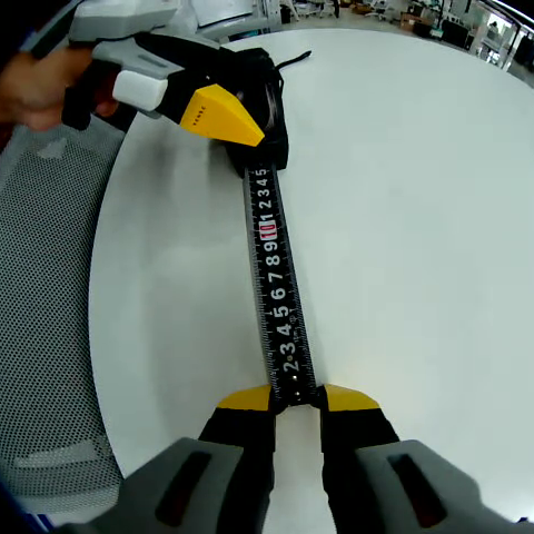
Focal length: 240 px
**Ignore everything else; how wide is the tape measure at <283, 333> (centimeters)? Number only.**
2.3

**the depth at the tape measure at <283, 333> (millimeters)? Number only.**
119

